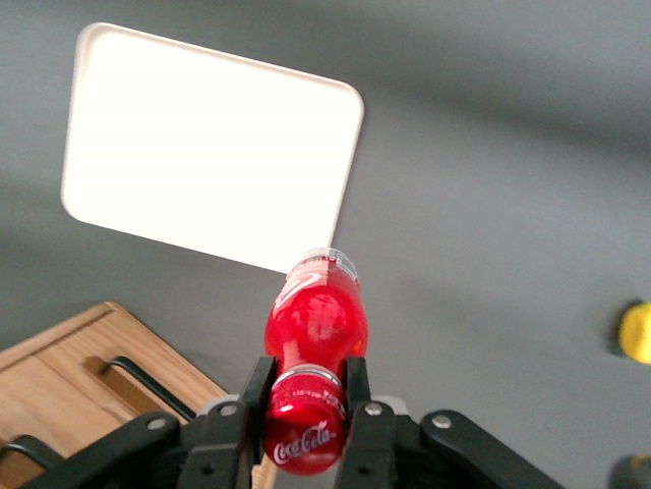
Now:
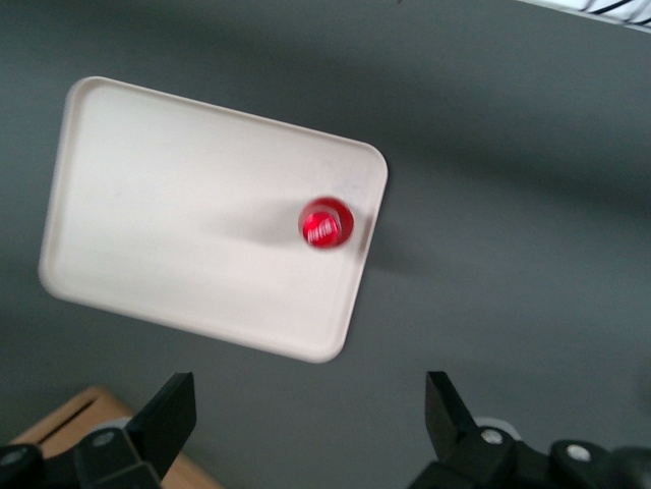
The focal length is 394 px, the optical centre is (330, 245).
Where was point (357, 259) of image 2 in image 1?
[337, 188]
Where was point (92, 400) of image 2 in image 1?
[109, 311]
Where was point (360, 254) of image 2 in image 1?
[340, 183]
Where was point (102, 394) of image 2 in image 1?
[114, 308]
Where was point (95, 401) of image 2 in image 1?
[112, 311]
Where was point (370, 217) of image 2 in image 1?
[349, 150]
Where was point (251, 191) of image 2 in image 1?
[243, 126]
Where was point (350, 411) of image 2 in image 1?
hidden
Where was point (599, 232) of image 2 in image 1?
[555, 164]
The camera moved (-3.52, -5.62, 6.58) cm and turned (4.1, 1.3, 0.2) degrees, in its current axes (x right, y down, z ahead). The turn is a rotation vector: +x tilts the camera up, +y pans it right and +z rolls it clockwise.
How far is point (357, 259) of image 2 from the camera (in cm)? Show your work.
Same point in image 1: (337, 188)
Lens distortion: small
Corrected for the turn = (337, 188) rotated by (-4.1, -1.3, -0.2) degrees = (328, 217)
Parallax in y = 217 - 259 = -42 px
Pixels from centre = 217 - 245 = -28 px
Depth = (focal length * move down - pixels from centre * move ahead) / parallax = (394 * (-5.62) - (-28) * 6.58) / (-42) = (-2214.28 - (-184.24)) / (-42) = -2030.04 / (-42) = 48.3 cm
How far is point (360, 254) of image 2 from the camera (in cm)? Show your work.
Same point in image 1: (340, 183)
Lens distortion: small
Corrected for the turn = (340, 183) rotated by (-4.1, -1.3, -0.2) degrees = (331, 212)
Parallax in y = 212 - 254 = -42 px
Pixels from centre = 212 - 245 = -33 px
Depth = (focal length * move down - pixels from centre * move ahead) / parallax = (394 * (-5.62) - (-33) * 6.58) / (-42) = (-2214.28 - (-217.14)) / (-42) = -1997.14 / (-42) = 47.6 cm
